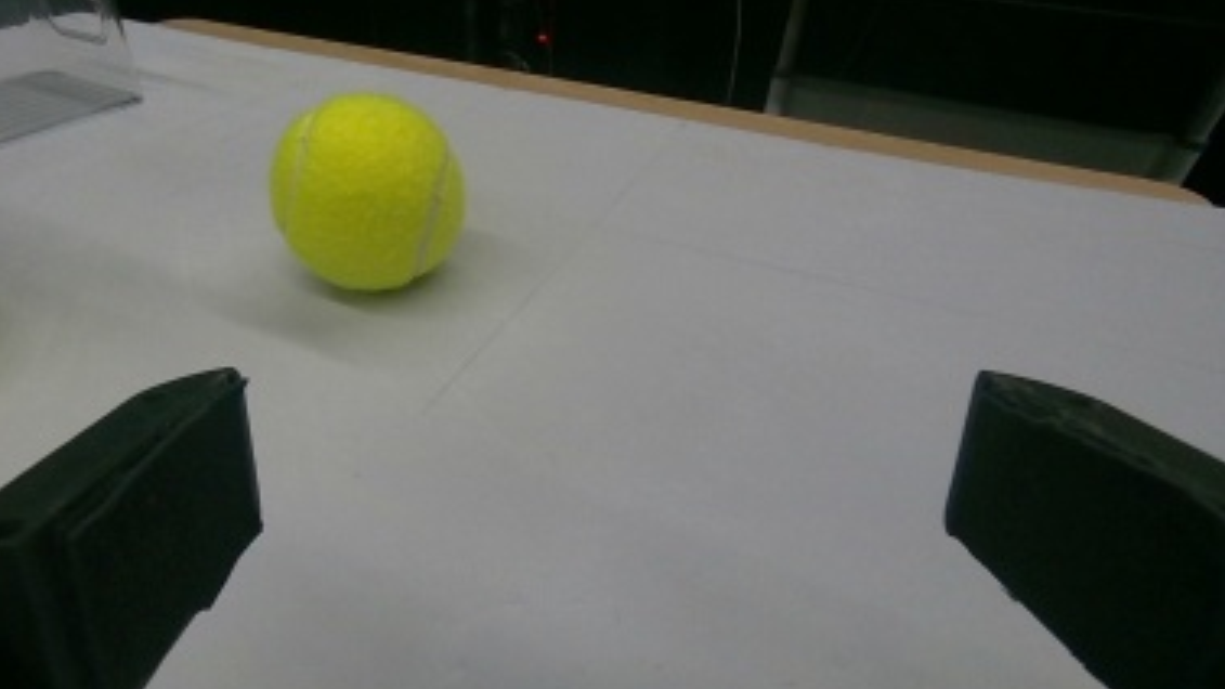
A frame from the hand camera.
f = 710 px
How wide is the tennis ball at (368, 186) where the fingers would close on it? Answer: 6.2 centimetres.
